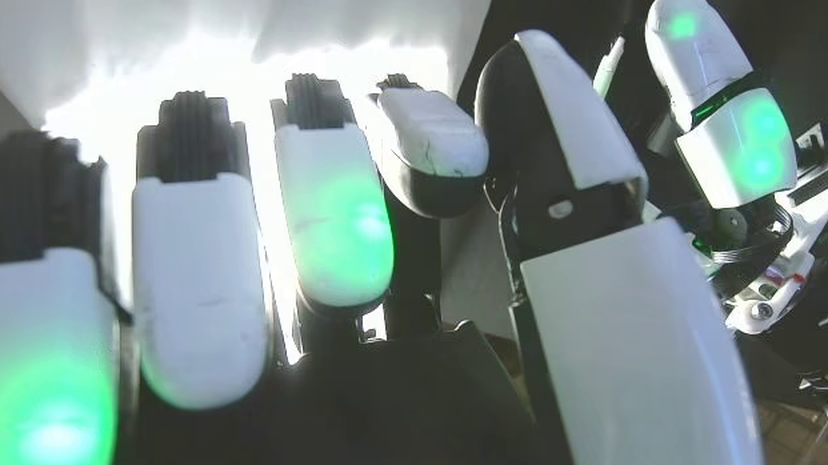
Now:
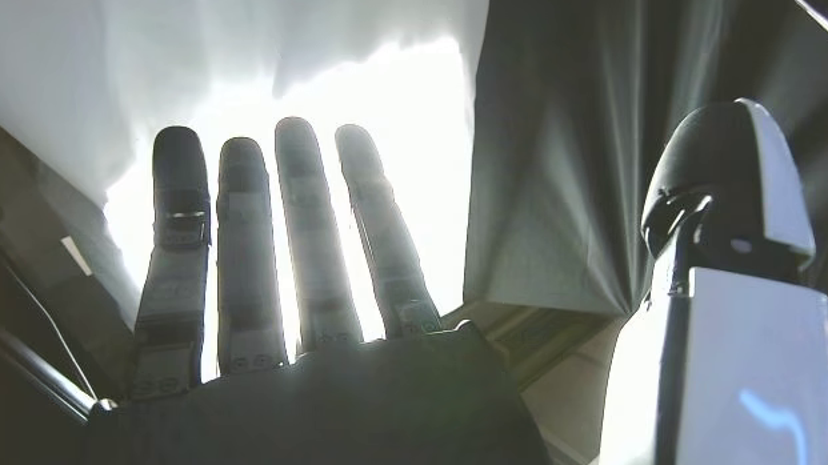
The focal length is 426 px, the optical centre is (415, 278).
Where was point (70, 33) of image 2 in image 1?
out of view
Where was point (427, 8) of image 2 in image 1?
[423, 14]
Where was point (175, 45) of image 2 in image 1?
out of view
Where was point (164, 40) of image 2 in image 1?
out of view
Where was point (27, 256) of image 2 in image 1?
out of view
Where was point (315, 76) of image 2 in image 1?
[300, 51]
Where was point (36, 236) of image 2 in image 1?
out of view
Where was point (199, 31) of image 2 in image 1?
out of view
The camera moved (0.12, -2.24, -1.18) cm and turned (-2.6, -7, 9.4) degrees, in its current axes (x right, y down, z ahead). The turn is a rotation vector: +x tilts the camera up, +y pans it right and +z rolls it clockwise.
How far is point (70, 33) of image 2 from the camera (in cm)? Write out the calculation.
In image 1: out of view, so can't triangulate
Depth ≈ 30.6 cm
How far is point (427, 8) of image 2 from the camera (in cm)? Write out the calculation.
In image 1: (423, 14)
Lens distortion: small
With the camera's turn undone = (423, 14) rotated by (2.6, 7, -9.4) degrees = (430, -16)
Shift in y = -16 − 8 = -24 px
Pixels from centre = -16 − 278 = -294 px
Depth = (focal length × move down − pixels from centre × move ahead) / shift = (426 × (-2.24) − (-294) × (-1.18)) / (-24) = (-954.24 − 346.92) / (-24) = -1301.16 / (-24) = 54.2 cm
